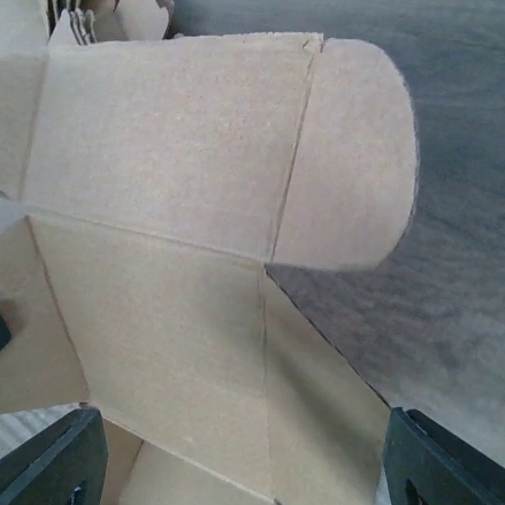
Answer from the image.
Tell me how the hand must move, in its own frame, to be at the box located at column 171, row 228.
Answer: 2.1 centimeters left, 2.9 centimeters up and 5.0 centimeters forward.
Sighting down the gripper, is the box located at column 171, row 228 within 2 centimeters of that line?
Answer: No.
